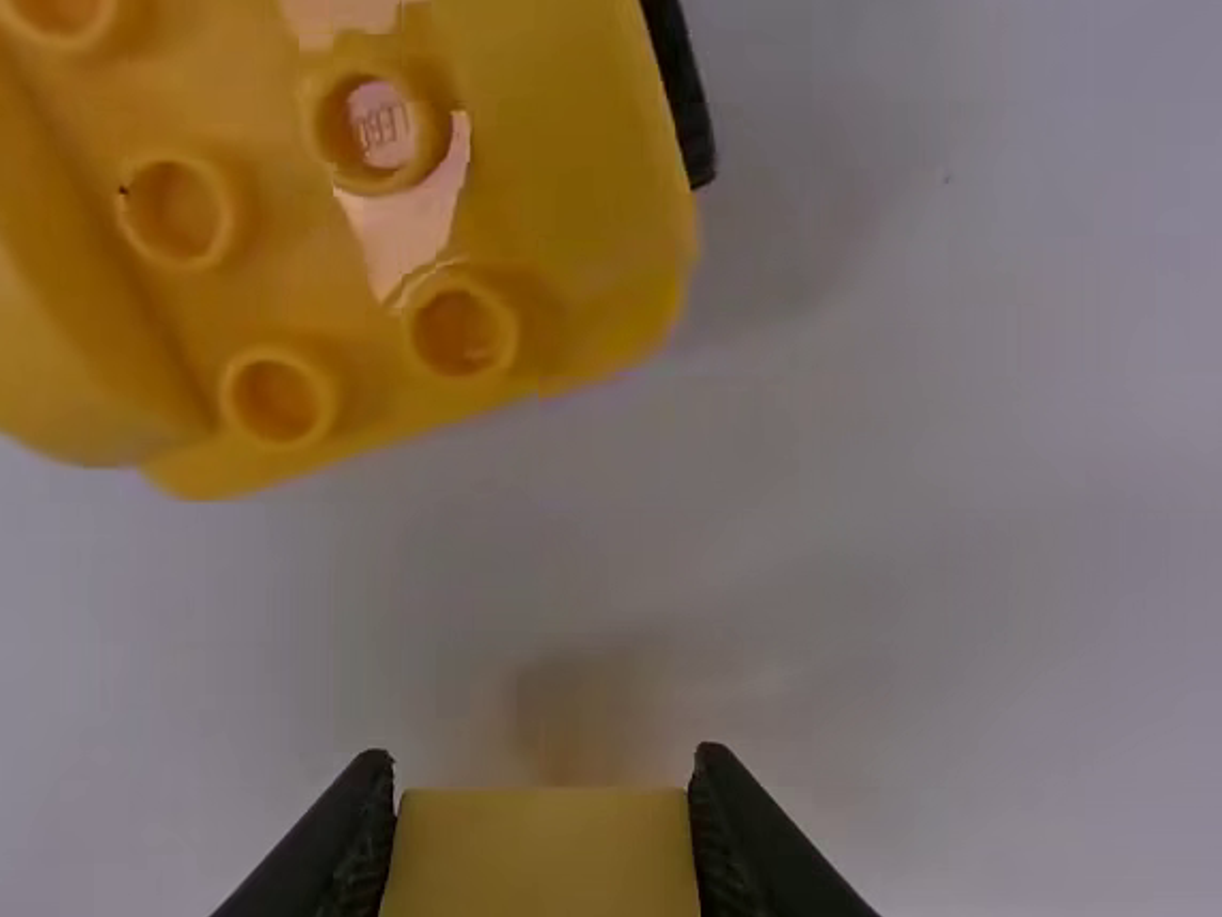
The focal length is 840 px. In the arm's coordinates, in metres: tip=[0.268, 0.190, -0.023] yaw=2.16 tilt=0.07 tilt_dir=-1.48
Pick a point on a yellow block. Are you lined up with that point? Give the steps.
Yellow block: at (560, 890)
Where the gripper would land: (547, 796)
Offset right in the picture ~ 0.002 m
Offset up in the picture ~ 0.001 m
Picture right, in the arm's axes = (cos(yaw), sin(yaw)) = (cos(2.16), sin(2.16)) = (-0.556, 0.831)
Picture up, in the arm's axes = (-sin(yaw), cos(yaw)) = (-0.831, -0.556)
Move = offset right * picture right + offset up * picture up = 0.002 * (-0.556, 0.831) + 0.001 * (-0.831, -0.556) = (-0.002, 0.001) m
New position = tip + move = (0.268, 0.190) + (-0.002, 0.001) = (0.266, 0.191) m
Length of the move = sqrt((-0.002)**2 + 0.001**2) = 0.002 m
Lined up (within 0.02 m)? 0.002 < 0.02, so yes
